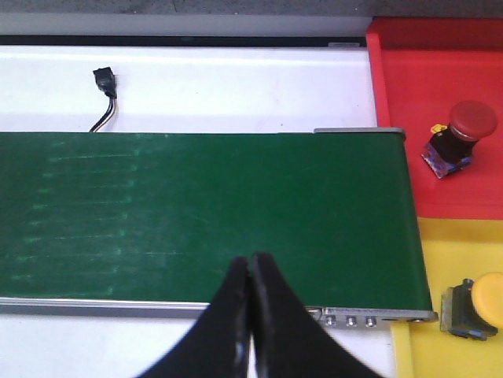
Question: How far left/right must the TCP travel to sit in line with the red button at (474, 118)? No need to be exact. Reply in plain English.
Answer: Taken left-right from the claw, the red button at (474, 118) is located 19 cm right.

Question: how far is the yellow tray at (461, 248) away from the gripper tips
No need to be exact. Reply in plain English.
Answer: Distance from the fingertips to the yellow tray at (461, 248): 31 cm.

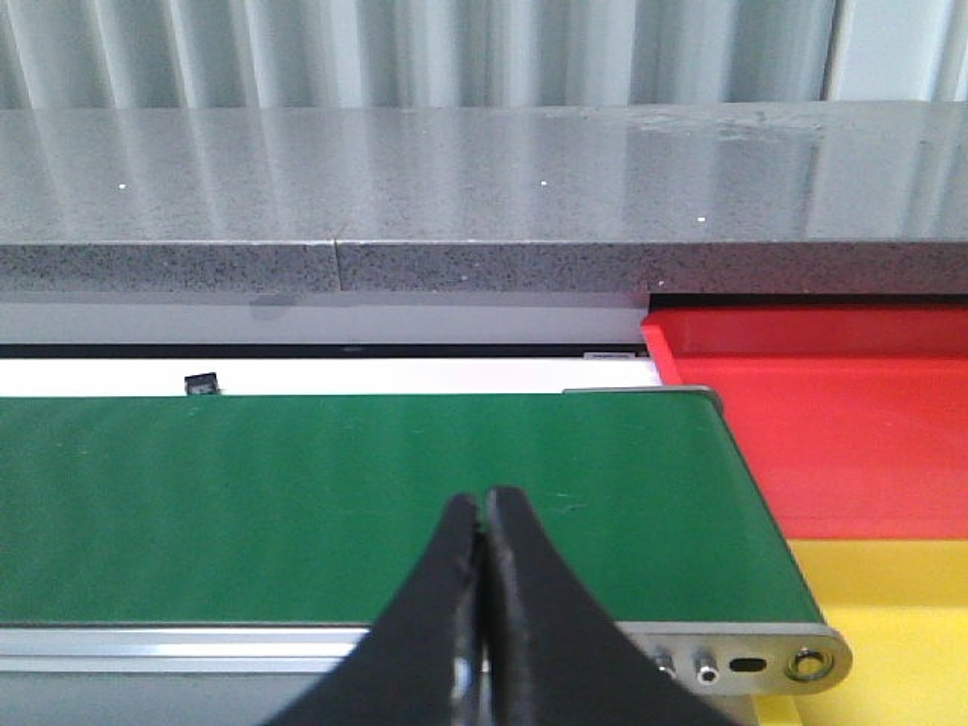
Question: How far left/right must the TCP travel to sit in line with the yellow tray at (896, 596)? No need to be exact. Reply in plain English.
Answer: Taken left-right from the claw, the yellow tray at (896, 596) is located 18 cm right.

Question: how far is the red plastic tray at (844, 400) away from the gripper tips
No need to be exact. Reply in plain English.
Answer: Distance from the fingertips to the red plastic tray at (844, 400): 44 cm.

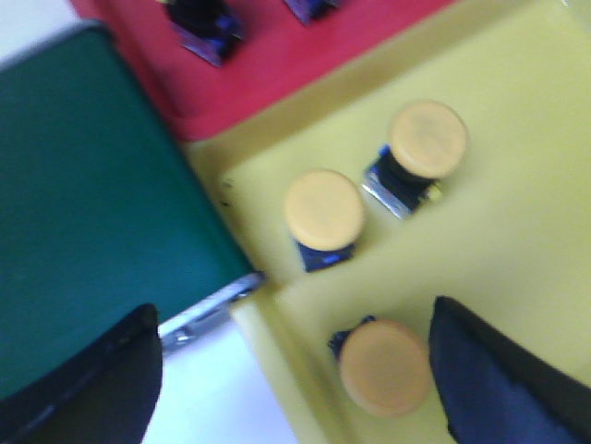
Question: How far left/right must the TCP travel to sit in line with the yellow-capped button at (325, 215)? No need to be exact. Reply in plain English.
Answer: Taken left-right from the claw, the yellow-capped button at (325, 215) is located 1 cm right.

Question: how far is the yellow tray at (501, 245) away from the gripper tips
No need to be exact. Reply in plain English.
Answer: Distance from the fingertips to the yellow tray at (501, 245): 21 cm.

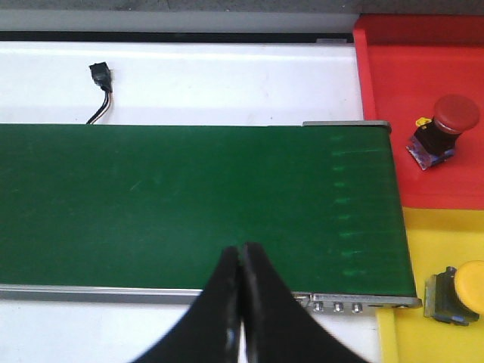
Question: How far left/right must the TCP travel to sit in line with the red button at (456, 111)? No need to be exact. Reply in plain English.
Answer: Taken left-right from the claw, the red button at (456, 111) is located 19 cm right.

Question: how far is the red tray at (417, 60) away from the gripper tips
No need to be exact. Reply in plain English.
Answer: Distance from the fingertips to the red tray at (417, 60): 44 cm.

